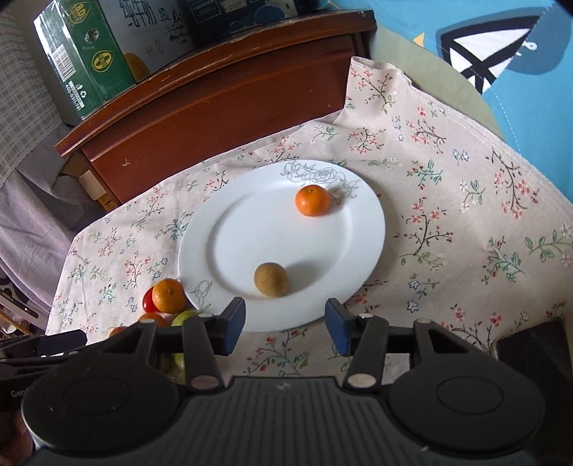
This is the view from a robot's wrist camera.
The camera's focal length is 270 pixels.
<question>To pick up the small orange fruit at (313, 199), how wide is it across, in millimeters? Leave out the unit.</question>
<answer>33</answer>
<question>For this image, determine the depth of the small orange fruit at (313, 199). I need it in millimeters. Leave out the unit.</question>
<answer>243</answer>
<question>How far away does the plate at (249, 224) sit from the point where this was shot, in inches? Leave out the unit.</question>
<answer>10.7</answer>
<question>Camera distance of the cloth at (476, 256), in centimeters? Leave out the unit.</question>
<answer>18.1</answer>
